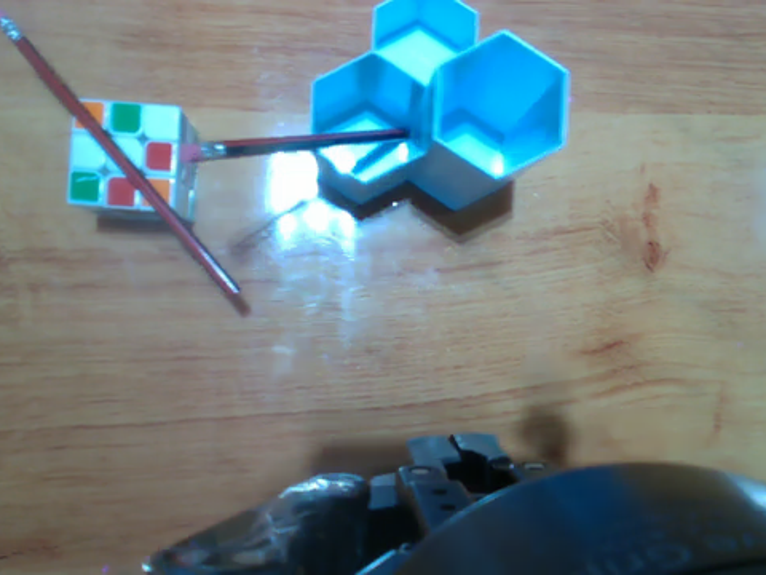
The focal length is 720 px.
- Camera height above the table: 42.7 cm
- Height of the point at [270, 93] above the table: 0.0 cm
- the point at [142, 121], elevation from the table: 5.5 cm
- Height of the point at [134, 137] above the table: 5.5 cm
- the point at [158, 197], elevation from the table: 6.0 cm
